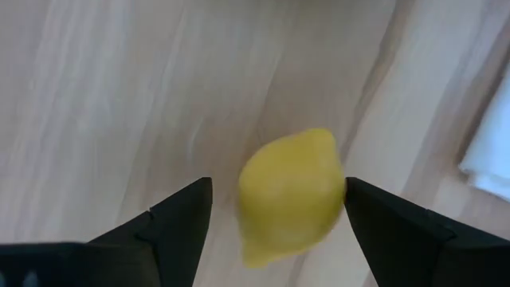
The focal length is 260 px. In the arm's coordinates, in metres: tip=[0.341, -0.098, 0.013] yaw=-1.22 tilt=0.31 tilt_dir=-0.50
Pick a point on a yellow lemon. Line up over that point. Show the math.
Yellow lemon: at (291, 194)
Spot straight below the gripper: (281, 191)
Offset right in the image ~ 0.000 m
Offset up in the image ~ 0.002 m
Image right, in the arm's axes = (cos(yaw), sin(yaw)) = (cos(-1.22), sin(-1.22)) = (0.344, -0.939)
Image up, in the arm's axes = (-sin(yaw), cos(yaw)) = (0.939, 0.344)
Move = offset right * image right + offset up * image up = 0.000 * (0.344, -0.939) + 0.002 * (0.939, 0.344) = (0.002, 0.001) m
Goal = tip + move = (0.341, -0.098) + (0.002, 0.001) = (0.343, -0.097) m
Length of the move = sqrt(0.002**2 + 0.001**2) = 0.002 m
Lined up already (within 0.02 m)? 0.002 < 0.02, so yes
